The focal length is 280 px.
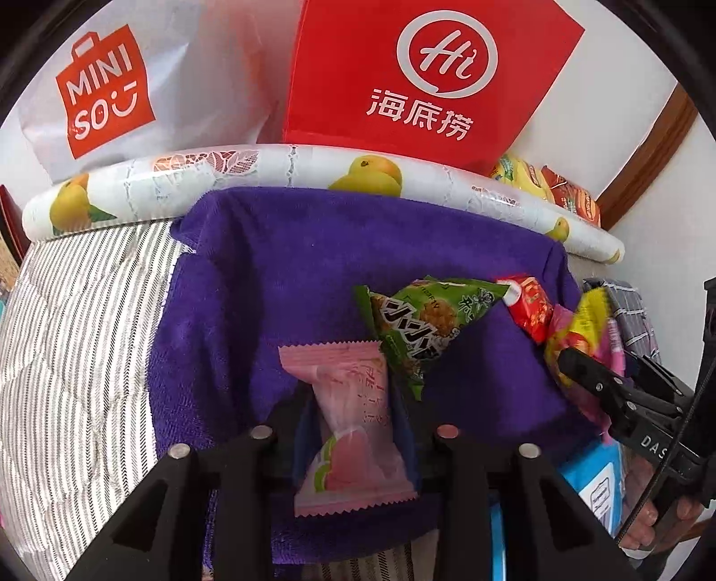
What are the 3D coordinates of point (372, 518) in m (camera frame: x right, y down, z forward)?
(0.009, 0.089, 0.093)

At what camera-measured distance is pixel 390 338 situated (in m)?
0.134

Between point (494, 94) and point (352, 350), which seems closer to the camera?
point (352, 350)

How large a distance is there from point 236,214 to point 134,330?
0.102 metres

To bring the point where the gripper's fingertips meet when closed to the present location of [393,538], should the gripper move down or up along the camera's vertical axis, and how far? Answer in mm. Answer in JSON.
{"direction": "down", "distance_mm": 64}

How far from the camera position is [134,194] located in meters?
0.135

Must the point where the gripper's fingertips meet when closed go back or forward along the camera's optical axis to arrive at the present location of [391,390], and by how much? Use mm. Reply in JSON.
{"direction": "back", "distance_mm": 23}

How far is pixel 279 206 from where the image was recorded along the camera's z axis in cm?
17.1

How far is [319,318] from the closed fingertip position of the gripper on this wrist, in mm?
49

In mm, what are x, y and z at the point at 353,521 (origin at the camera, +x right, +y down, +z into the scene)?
(0, 89, 92)

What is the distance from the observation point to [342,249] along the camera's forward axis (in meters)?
0.191

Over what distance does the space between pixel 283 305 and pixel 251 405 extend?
0.208 ft

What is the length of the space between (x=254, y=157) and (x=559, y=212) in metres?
0.327

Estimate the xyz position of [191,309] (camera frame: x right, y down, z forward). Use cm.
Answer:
(-7.6, 0.0, 11.4)

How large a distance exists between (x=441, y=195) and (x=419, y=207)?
22 millimetres

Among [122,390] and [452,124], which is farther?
[452,124]

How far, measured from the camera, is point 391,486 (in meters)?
0.089

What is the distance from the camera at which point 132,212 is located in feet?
0.482

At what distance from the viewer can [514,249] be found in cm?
23.2

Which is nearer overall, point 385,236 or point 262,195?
point 262,195

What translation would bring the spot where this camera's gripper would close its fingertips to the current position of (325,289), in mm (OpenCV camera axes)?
(-18, -48, 44)

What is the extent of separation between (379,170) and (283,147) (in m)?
0.070

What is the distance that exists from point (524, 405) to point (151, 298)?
27.5 cm

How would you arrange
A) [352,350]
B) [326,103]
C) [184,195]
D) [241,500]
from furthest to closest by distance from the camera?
[326,103]
[184,195]
[352,350]
[241,500]

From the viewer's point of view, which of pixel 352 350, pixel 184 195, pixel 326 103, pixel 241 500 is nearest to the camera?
pixel 241 500

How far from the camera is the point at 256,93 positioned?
6.52 inches

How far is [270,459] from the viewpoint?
69 millimetres
